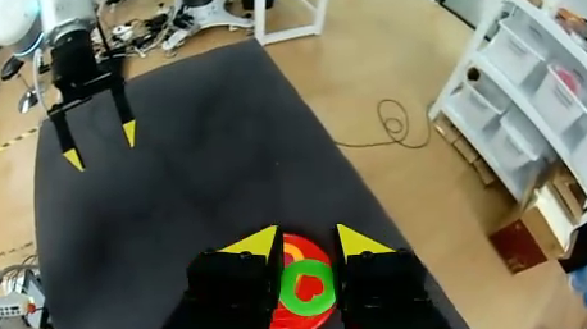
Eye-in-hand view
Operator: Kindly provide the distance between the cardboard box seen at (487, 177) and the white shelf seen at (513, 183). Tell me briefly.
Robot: About 0.178 meters, straight-line.
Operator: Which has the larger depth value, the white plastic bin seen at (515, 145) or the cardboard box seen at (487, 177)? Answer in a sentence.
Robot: The cardboard box, it's more distant.
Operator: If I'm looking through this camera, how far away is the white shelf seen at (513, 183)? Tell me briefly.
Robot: 1.209 meters or so.
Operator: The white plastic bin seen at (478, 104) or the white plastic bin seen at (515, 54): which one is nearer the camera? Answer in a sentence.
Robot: I'd say the white plastic bin seen at (515, 54).
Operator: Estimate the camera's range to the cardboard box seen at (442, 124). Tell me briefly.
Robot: 1.595 meters, roughly.
